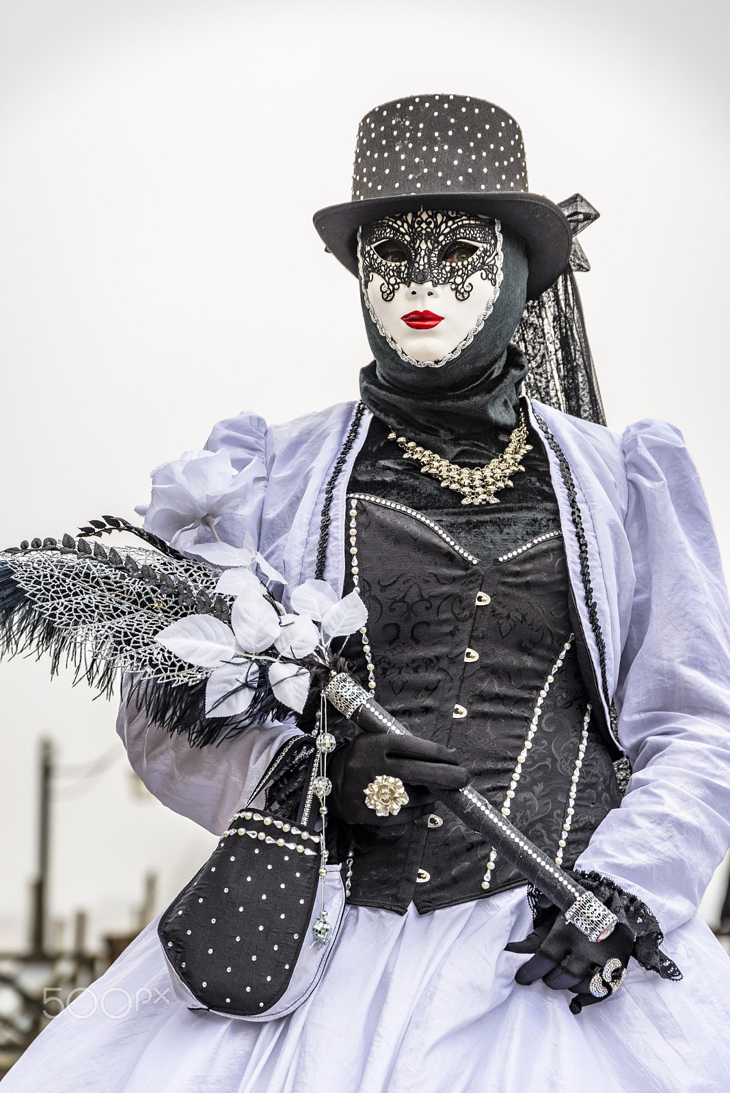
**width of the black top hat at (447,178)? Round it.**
The width across the black top hat at (447,178) works out to 0.3 meters.

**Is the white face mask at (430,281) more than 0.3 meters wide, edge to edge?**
no

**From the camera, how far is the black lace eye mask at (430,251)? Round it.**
From the lens, the black lace eye mask at (430,251) is about 2.1 meters away.

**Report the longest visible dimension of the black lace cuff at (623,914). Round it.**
The true length of the black lace cuff at (623,914), not its pixel size, is 0.2 meters.

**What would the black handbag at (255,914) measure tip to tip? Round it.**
The physical length of the black handbag at (255,914) comes to roughly 0.3 meters.

